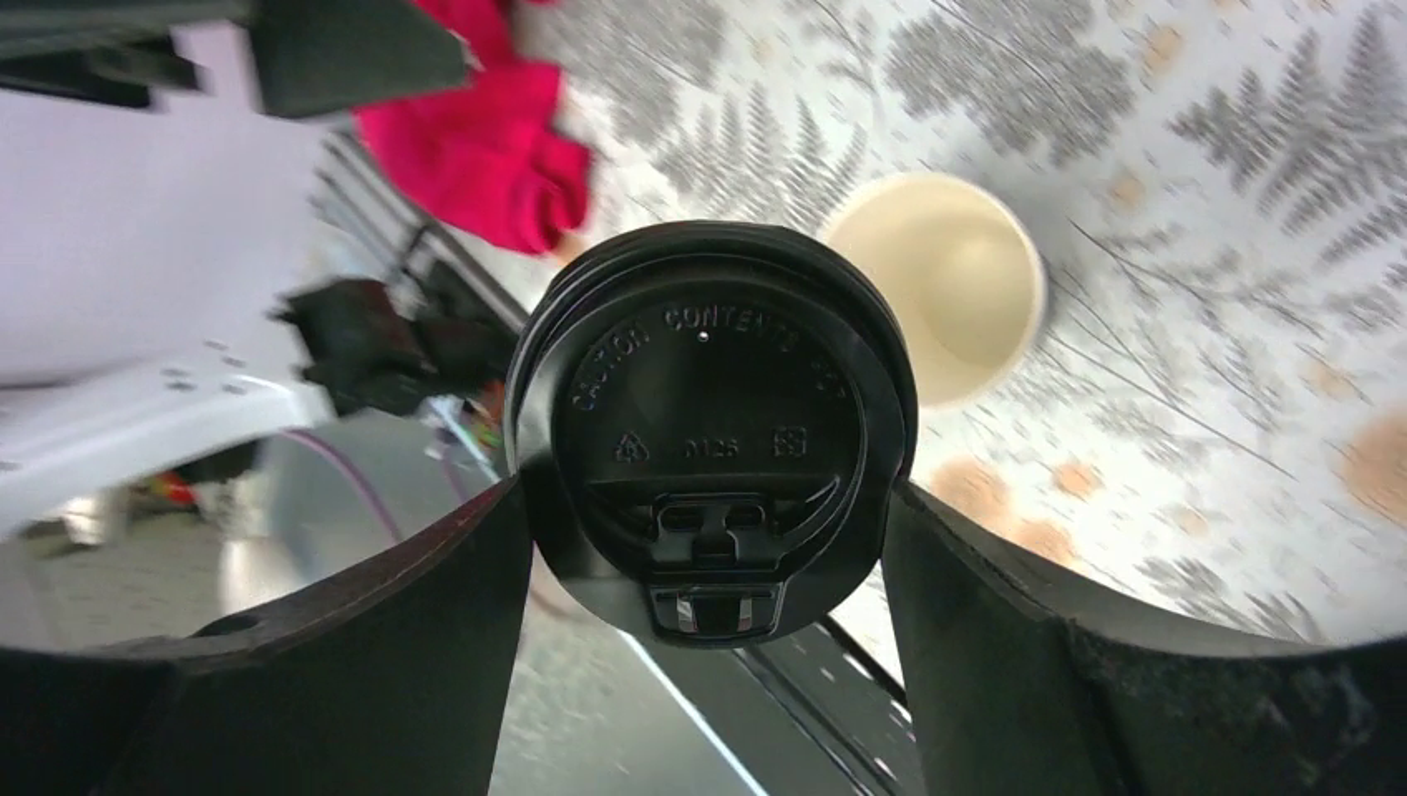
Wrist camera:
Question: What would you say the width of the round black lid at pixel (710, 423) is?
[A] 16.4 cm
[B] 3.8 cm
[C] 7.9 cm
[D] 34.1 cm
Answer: [C]

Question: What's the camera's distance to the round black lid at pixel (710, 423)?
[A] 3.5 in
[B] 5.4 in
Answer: [B]

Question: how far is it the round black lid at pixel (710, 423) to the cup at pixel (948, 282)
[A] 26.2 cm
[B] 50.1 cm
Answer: [A]

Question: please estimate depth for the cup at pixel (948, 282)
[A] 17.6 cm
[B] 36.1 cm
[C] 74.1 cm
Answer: [B]

